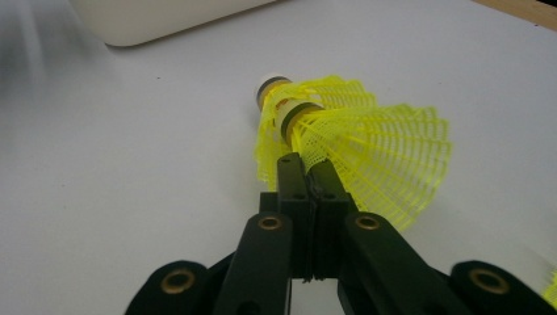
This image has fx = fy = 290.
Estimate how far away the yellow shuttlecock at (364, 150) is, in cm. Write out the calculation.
Physical size ≈ 10.4 cm
Opposite edges: (260, 119), (444, 175)
Size in the image = √((444 - 260)² + (175 - 119)²) = 192 px
Depth = focal length · physical size / size in the image = 290 · 10.4 / 192 = 15.7 cm
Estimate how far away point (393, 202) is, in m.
0.138
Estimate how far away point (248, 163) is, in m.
0.167
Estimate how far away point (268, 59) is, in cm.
23.1
